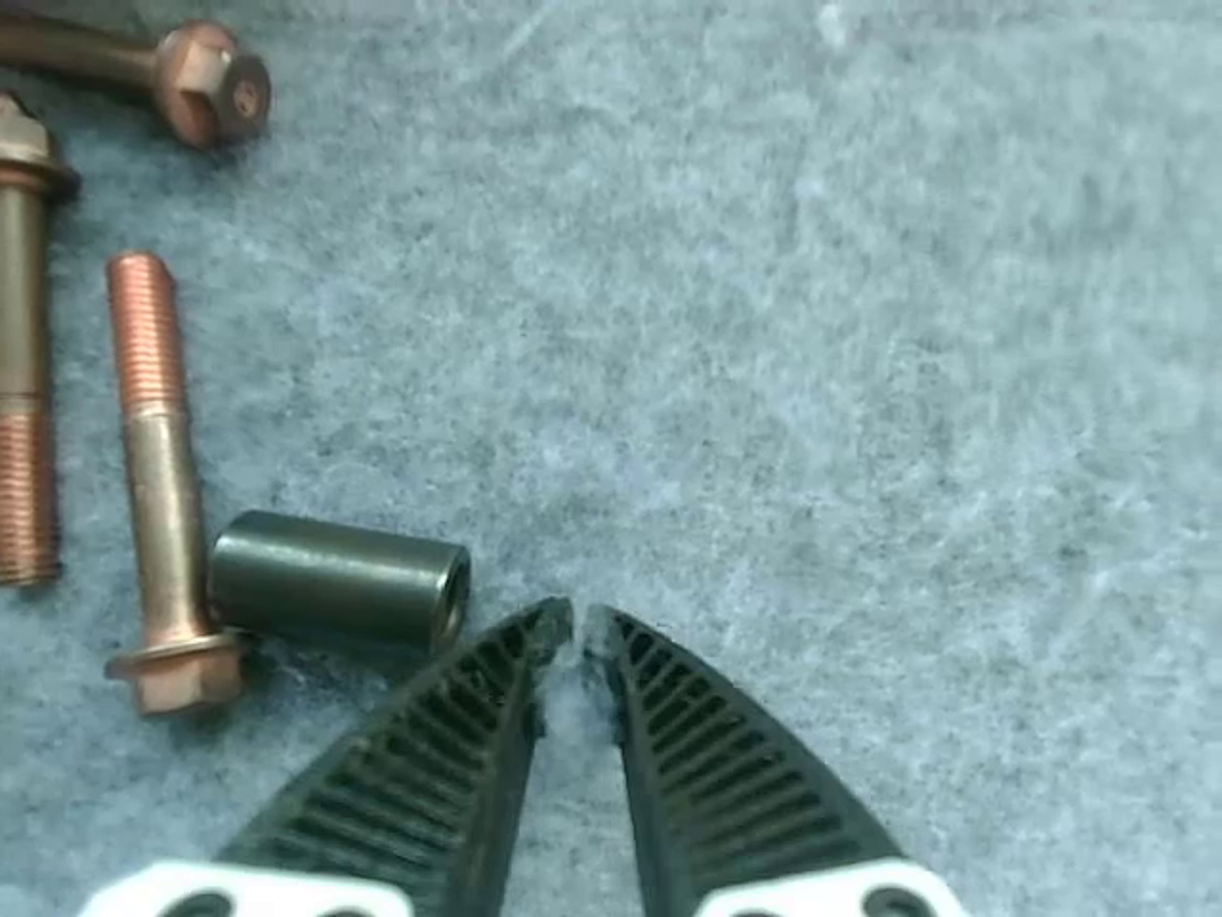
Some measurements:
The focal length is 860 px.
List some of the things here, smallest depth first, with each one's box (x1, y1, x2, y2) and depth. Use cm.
black metal cylinder: [210, 512, 470, 653], 12.2 cm
copper flange bolt: [107, 252, 241, 714], 12.6 cm
copper flange bolt: [0, 13, 271, 147], 13.5 cm
copper flange bolt: [0, 92, 78, 586], 13.7 cm

